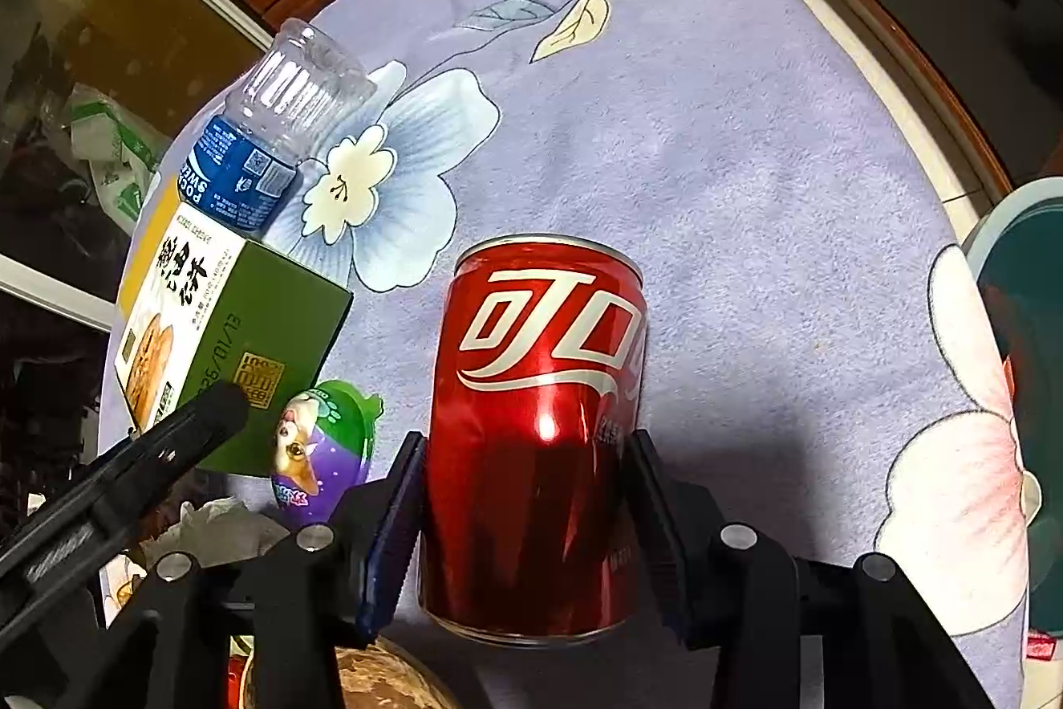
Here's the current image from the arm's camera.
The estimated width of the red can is 4.4cm.
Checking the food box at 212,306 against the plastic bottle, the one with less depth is the food box.
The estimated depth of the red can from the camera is 9.5cm.
